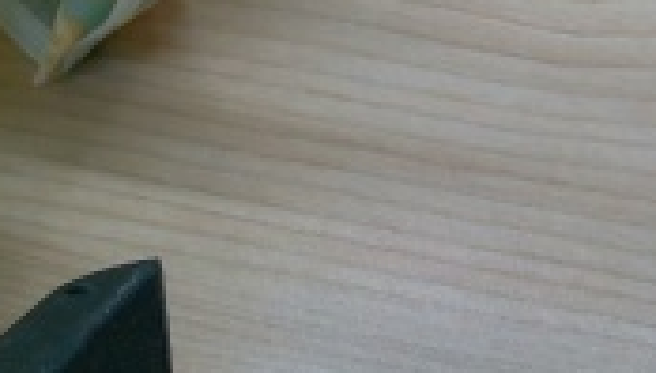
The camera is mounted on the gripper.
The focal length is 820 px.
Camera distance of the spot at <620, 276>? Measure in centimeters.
Close to 13.8 centimeters.

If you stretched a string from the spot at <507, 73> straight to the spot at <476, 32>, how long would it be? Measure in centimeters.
~1.3 centimeters

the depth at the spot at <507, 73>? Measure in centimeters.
16.5 centimeters.

